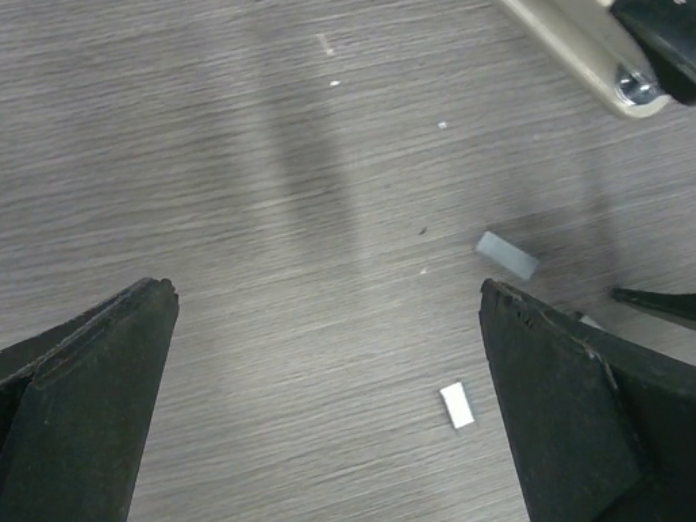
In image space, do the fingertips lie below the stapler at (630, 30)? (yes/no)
Yes

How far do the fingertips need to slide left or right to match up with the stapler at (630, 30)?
Right 12 cm

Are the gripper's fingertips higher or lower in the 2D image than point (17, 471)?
Higher

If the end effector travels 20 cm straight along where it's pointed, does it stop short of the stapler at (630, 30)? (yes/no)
No

